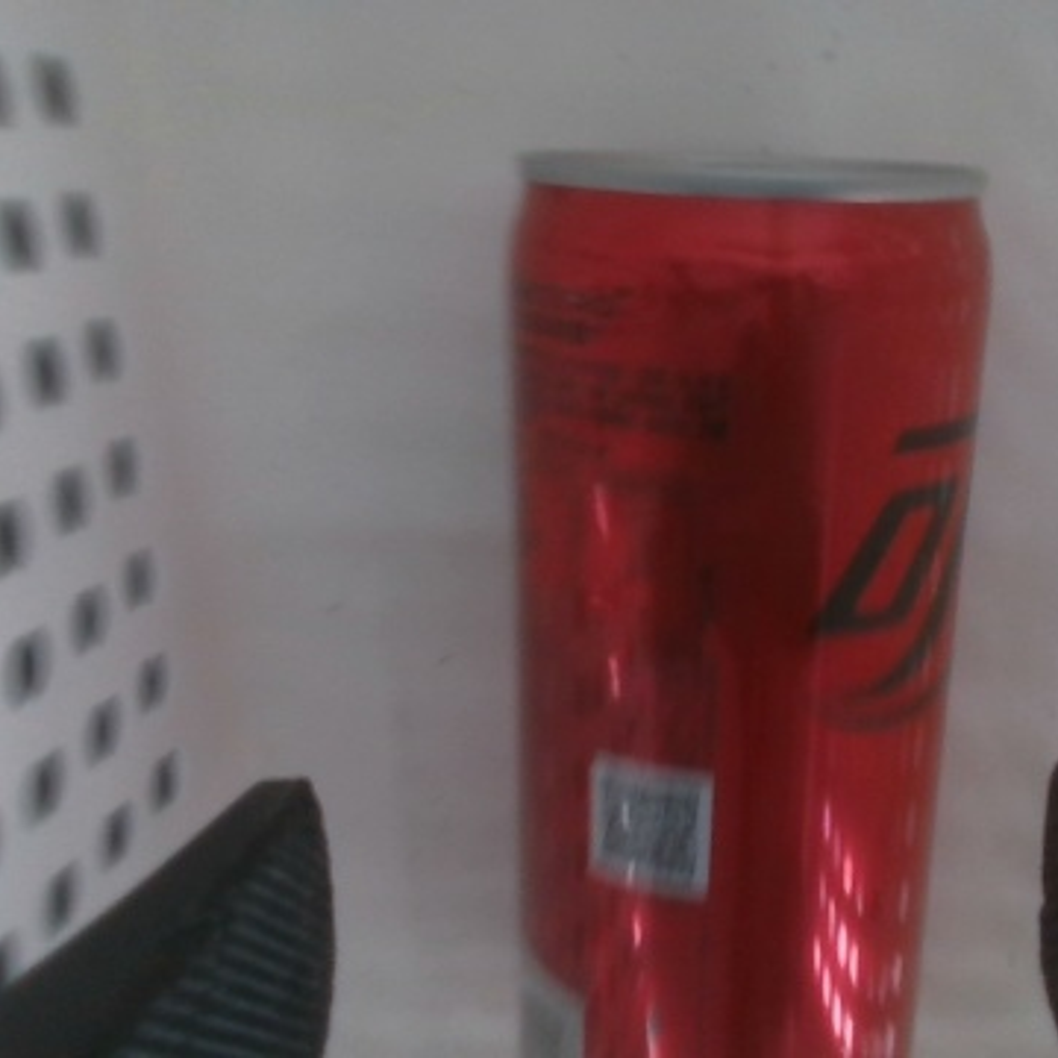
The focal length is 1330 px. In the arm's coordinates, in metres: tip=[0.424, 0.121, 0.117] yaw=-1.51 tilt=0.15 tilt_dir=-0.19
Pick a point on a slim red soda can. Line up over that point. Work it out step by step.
Slim red soda can: pixel (742, 589)
Where the gripper would land: (676, 715)
Gap right in the picture ≈ 0.008 m
Gap up in the picture ≈ 0.016 m
Picture right, in the arm's axes = (cos(yaw), sin(yaw)) = (cos(-1.51), sin(-1.51)) = (0.061, -0.998)
Picture up, in the arm's axes = (-sin(yaw), cos(yaw)) = (0.998, 0.061)
Move = gap right × picture right + gap up × picture up = 0.008 × (0.061, -0.998) + 0.016 × (0.998, 0.061) = (0.016, -0.007) m
Goal = tip + move = (0.424, 0.121) + (0.016, -0.007) = (0.440, 0.114) m
Length of the move = √(0.016² + (-0.007)²) = 0.017 m
Already lined up (within 0.02 m)? 0.017 < 0.02, so yes
